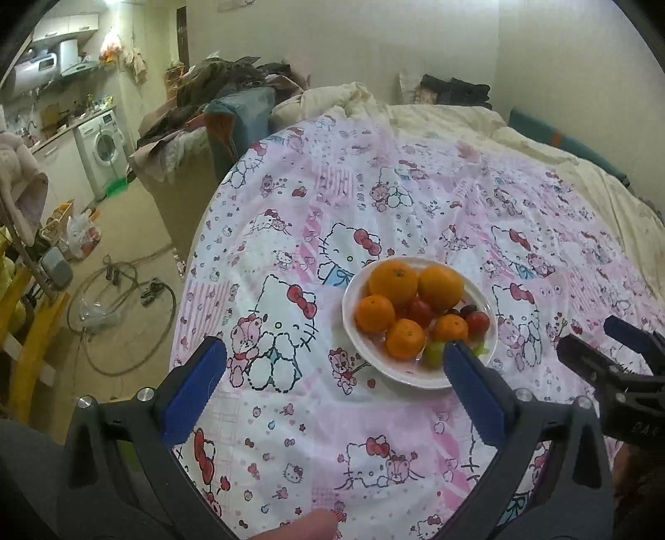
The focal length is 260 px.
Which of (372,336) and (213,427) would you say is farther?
(372,336)

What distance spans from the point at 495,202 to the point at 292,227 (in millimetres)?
444

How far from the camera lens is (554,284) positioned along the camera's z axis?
0.323 meters

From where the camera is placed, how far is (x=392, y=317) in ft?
0.890

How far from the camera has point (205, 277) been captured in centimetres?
34.0

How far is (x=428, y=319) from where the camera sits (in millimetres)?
281

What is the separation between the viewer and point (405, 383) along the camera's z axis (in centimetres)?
21.8

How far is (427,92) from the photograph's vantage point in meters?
1.203

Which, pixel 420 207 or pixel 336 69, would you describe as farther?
pixel 336 69

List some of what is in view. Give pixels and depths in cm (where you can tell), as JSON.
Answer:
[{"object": "rumpled cream duvet", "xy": [457, 116], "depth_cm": 105.9}, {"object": "floor", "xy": [121, 299], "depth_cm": 86.9}, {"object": "washing machine", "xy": [104, 146]}, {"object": "green grape", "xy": [432, 355], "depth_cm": 25.2}, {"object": "white plate", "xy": [491, 345], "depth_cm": 24.9}, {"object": "pink cartoon-print sheet", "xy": [333, 200], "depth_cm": 46.1}]

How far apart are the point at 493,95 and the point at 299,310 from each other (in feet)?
6.152

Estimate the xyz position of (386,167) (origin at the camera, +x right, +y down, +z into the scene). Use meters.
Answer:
(0.114, -0.214, 0.516)

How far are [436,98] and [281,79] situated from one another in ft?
3.223

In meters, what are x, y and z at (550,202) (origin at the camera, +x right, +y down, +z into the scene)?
(0.630, -0.187, 0.529)

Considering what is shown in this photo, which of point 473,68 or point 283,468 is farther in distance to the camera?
point 473,68

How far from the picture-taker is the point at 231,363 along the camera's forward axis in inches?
9.32

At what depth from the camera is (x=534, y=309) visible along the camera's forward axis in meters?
0.287

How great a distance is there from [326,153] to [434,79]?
1256mm
